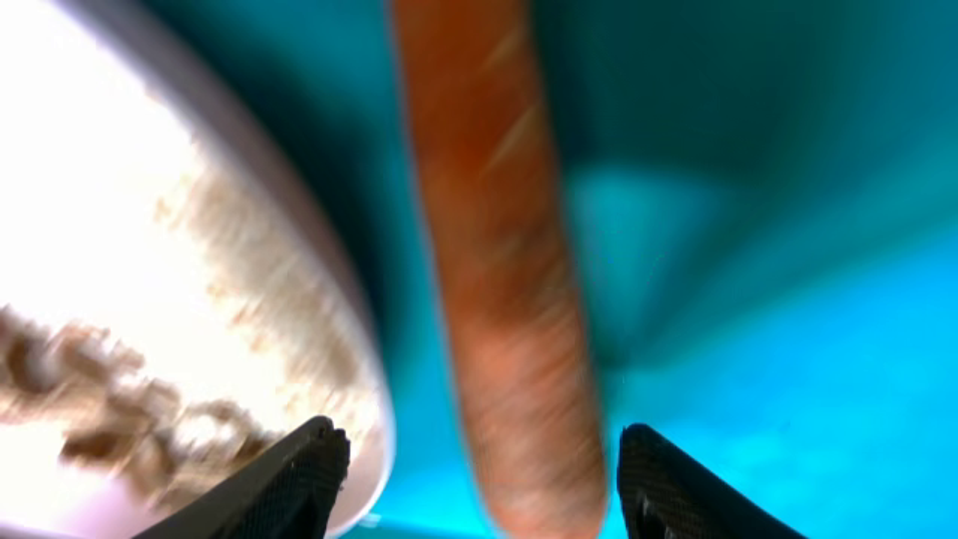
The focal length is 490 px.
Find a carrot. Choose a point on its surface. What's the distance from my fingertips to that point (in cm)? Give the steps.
Where the fingertips would meet: pixel (476, 443), depth ≈ 9.5 cm
Carrot: pixel (487, 163), depth ≈ 7.0 cm
Forward = object depth − fingertip depth = 7.0 − 9.5 = -2.5 cm
Right of the fingertips ≈ 0.2 cm
Down from the fingertips ≈ -4.9 cm
Straight-line distance = √(forward² + right² + down²) = √((-2.5)² + 0.2² + (-4.9)²) = 5.5 cm
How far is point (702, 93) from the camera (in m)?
0.07
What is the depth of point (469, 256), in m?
0.08
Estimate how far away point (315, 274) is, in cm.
8.5
